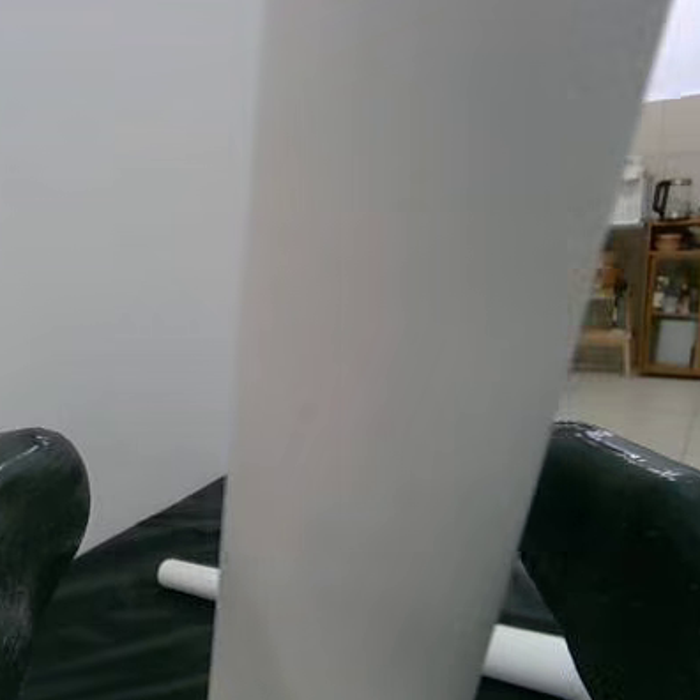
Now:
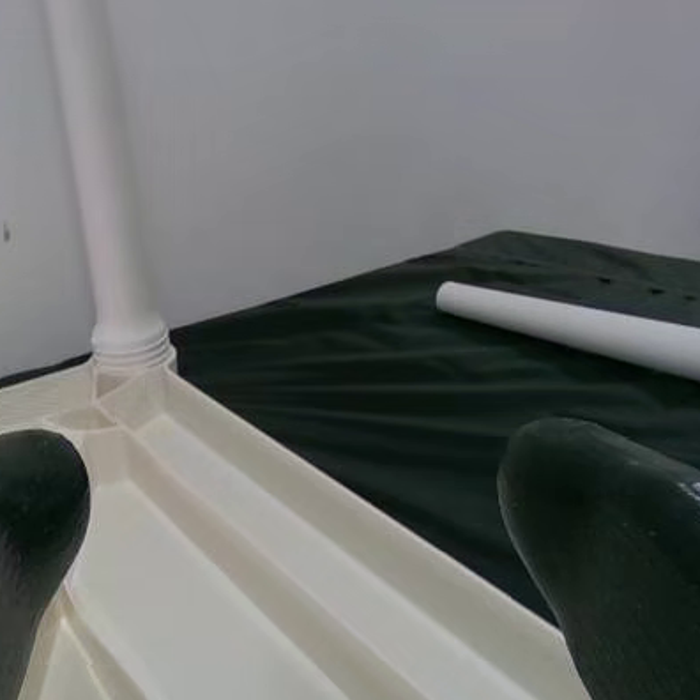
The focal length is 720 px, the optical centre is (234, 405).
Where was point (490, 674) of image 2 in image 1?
out of view
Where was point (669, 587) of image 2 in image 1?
on the gripper
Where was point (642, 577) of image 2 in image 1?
on the gripper
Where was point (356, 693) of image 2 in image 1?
out of view
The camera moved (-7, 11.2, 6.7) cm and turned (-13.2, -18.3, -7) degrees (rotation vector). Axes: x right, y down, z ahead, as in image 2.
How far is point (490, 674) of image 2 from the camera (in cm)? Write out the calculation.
Same point in image 1: out of view, so can't triangulate
Depth ≈ 22.4 cm
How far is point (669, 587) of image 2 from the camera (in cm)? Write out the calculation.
Same point in image 1: it moves with the camera, so can't triangulate
Depth ≈ 6.8 cm
